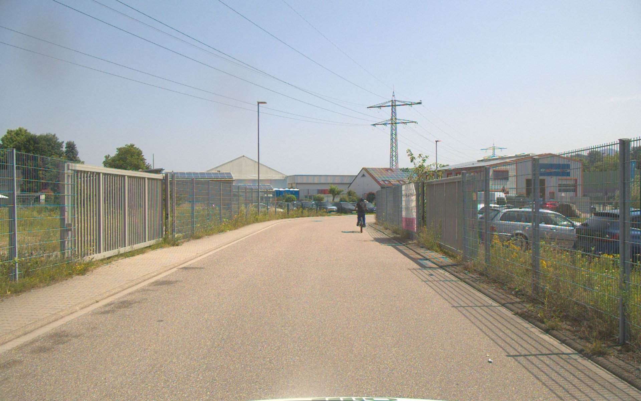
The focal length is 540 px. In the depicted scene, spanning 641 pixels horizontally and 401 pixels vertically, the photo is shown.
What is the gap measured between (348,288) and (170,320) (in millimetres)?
3432

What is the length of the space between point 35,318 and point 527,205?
718 centimetres

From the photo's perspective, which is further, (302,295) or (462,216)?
(462,216)

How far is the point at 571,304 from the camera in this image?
702cm

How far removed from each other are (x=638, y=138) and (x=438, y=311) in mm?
3294

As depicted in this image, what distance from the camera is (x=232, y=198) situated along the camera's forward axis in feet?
88.9

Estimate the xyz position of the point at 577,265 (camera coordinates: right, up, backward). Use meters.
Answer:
(3.22, -0.83, -6.89)

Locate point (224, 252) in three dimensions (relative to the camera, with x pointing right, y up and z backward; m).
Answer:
(-2.79, -1.46, -14.95)

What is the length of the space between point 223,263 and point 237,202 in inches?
637

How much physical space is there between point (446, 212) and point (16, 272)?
37.0 feet

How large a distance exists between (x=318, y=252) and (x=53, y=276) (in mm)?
7626

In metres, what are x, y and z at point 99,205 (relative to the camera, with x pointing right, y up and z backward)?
(-5.07, -0.17, -12.08)

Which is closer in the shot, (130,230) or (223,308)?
(223,308)

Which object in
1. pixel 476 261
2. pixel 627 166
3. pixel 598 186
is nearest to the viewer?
pixel 627 166

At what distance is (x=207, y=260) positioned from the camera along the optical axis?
42.8ft

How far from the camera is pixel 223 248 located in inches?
637

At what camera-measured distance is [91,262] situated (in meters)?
11.1

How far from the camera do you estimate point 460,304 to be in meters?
8.02

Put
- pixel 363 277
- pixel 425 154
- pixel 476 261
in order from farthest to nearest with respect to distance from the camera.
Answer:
pixel 425 154, pixel 476 261, pixel 363 277

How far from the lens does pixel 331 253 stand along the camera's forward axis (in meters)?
15.2

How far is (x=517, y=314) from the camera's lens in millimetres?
7371

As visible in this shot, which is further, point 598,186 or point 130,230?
point 130,230

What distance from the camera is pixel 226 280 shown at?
9909 millimetres
